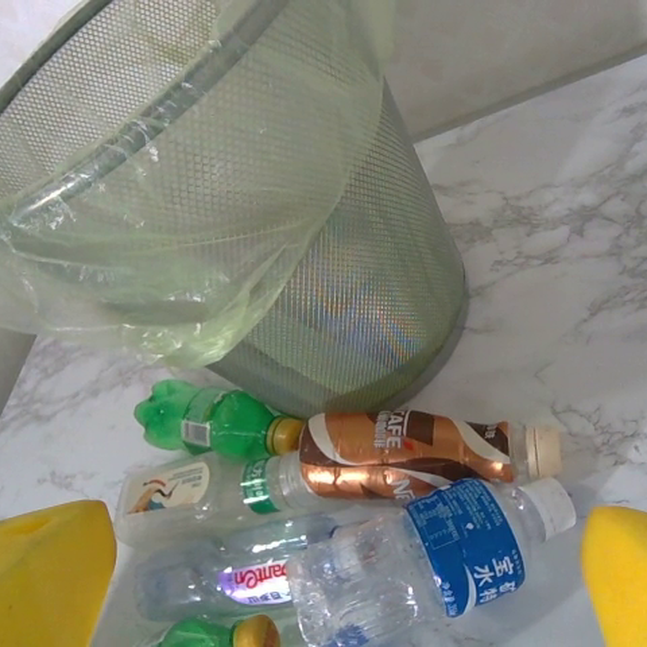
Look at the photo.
**Question:** Which way must the camera pan, left or right, for the green bottle at (185, 417) to leave the frame without ever passing the middle?
(A) left
(B) right
**Answer:** B

**Question:** During a left-to-right gripper sweep in the camera's view, is the green bottle at (185, 417) reached before or after the gripper's present spot?
(A) after
(B) before
**Answer:** B

